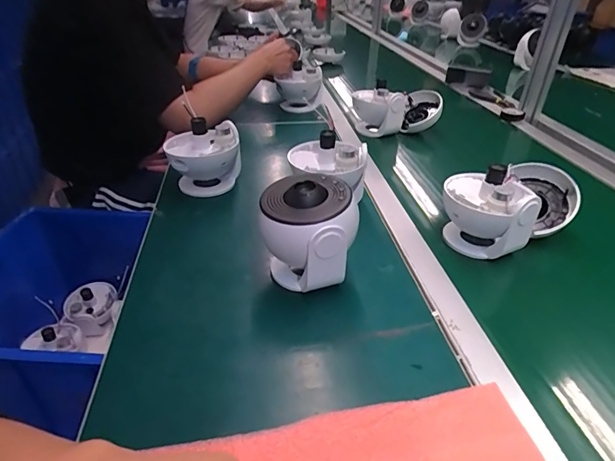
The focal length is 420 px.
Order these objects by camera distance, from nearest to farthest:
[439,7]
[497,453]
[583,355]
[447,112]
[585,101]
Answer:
[497,453] → [583,355] → [447,112] → [585,101] → [439,7]

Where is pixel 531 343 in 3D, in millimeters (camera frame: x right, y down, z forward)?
(304, 153, 564)

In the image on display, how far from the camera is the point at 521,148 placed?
1.072m

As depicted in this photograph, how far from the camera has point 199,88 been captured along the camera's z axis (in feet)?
2.896

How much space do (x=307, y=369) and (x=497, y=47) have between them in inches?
77.19

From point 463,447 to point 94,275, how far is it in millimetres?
964

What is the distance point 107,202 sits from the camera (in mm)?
1003

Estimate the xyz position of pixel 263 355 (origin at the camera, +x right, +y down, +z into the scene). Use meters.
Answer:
(-0.045, 0.130, 0.433)

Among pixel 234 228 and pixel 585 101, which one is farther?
pixel 585 101

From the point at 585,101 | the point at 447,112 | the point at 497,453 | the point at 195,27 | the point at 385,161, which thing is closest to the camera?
the point at 497,453

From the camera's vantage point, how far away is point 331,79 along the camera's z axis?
1.531 m

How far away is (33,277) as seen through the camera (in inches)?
36.37

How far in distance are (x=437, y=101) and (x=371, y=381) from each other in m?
0.709

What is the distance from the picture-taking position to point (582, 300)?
1.842 feet

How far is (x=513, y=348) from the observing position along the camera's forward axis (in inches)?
22.38

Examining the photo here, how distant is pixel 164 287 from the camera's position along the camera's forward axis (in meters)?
0.505

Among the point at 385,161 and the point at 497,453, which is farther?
the point at 385,161

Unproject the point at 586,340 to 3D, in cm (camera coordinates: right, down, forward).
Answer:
(36.7, 14.6, 54.8)

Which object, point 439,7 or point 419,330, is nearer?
point 419,330

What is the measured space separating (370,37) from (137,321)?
205.1 centimetres

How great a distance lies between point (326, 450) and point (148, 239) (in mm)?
382

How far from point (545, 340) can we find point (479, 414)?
0.275 m

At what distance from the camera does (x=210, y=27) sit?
6.739 ft
